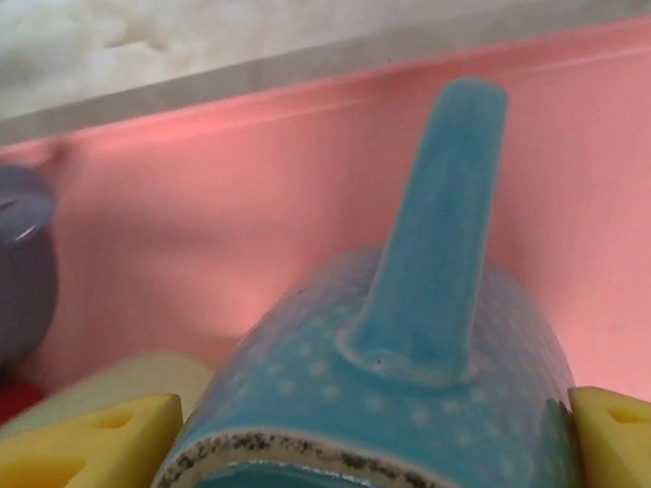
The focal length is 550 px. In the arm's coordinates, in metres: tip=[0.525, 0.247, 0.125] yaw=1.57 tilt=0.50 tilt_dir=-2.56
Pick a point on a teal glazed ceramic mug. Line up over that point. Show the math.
Teal glazed ceramic mug: at (382, 431)
Spot straight below the gripper: (359, 419)
Offset right in the image ≈ 0.010 m
Offset up in the image ≈ 0.011 m, after correcting for the viewing angle (in raw pixels, the point is below the landing spot)
Image right, in the arm's axes = (cos(yaw), sin(yaw)) = (cos(1.57), sin(1.57)) = (0.001, 1.000)
Image up, in the arm's axes = (-sin(yaw), cos(yaw)) = (-1.000, 0.001)
Move = offset right × image right + offset up × image up = 0.010 × (0.001, 1.000) + 0.011 × (-1.000, 0.001) = (-0.011, 0.010) m
New position = tip + move = (0.525, 0.247) + (-0.011, 0.010) = (0.514, 0.257) m
Length of the move = √((-0.011)² + 0.010²) = 0.015 m
Lined up before the move (within 0.02 m)? 0.015 < 0.02, so yes
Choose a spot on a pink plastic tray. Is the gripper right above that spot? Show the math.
Pink plastic tray: at (634, 190)
Spot straight below the gripper: (359, 419)
Offset right in the image ≈ 0.061 m
Offset up in the image ≈ 0.039 m
Image right, in the arm's axes = (cos(yaw), sin(yaw)) = (cos(1.57), sin(1.57)) = (0.001, 1.000)
Image up, in the arm's axes = (-sin(yaw), cos(yaw)) = (-1.000, 0.001)
Move = offset right × image right + offset up × image up = 0.061 × (0.001, 1.000) + 0.039 × (-1.000, 0.001) = (-0.039, 0.061) m
New position = tip + move = (0.525, 0.247) + (-0.039, 0.061) = (0.486, 0.308) m
Length of the move = √((-0.039)² + 0.061²) = 0.072 m
Lined up (within 0.02 m)? 0.072 ≥ 0.02, so no
